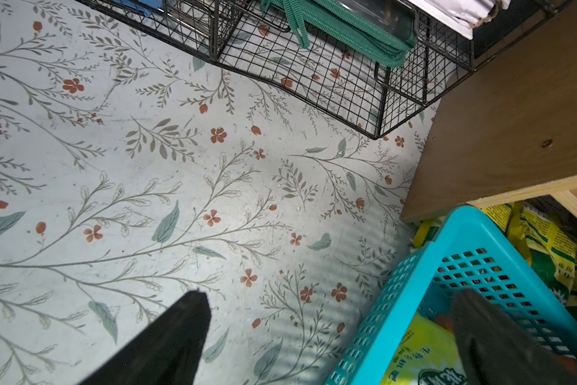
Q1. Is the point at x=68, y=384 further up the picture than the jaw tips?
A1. no

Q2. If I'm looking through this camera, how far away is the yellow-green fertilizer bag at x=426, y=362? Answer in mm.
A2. 197 mm

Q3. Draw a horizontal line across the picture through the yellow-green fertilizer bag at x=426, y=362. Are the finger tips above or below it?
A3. above

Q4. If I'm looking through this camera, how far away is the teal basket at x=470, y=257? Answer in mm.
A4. 253 mm

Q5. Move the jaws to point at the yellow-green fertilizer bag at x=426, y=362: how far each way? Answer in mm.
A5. 76 mm right, 133 mm down

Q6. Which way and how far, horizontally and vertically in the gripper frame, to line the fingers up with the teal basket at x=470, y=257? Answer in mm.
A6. 140 mm right, 110 mm down

